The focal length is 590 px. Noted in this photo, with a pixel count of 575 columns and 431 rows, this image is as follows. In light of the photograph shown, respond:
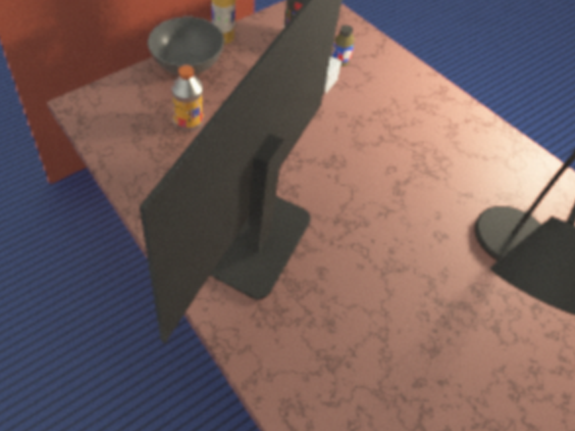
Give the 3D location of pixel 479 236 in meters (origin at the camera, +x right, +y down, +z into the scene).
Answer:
(0.351, 0.031, 1.194)

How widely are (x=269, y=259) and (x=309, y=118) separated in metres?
0.28

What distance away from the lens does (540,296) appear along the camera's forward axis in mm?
734

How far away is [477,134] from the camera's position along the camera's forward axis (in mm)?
1364

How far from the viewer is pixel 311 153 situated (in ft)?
4.22

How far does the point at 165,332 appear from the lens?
88.2 centimetres

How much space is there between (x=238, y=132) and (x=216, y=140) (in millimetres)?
72

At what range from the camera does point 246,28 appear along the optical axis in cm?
150.7

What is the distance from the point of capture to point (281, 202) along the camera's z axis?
119.5cm

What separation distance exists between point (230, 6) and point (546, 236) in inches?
36.23

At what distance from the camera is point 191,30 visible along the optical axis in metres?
1.42

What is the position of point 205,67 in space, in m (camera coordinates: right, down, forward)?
(-0.190, -0.345, 1.332)

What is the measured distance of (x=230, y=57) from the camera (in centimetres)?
143.7

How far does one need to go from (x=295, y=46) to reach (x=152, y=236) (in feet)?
1.24

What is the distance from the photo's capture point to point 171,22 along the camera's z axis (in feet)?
4.57

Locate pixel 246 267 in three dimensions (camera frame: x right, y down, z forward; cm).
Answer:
(-7.8, 9.3, 110.6)
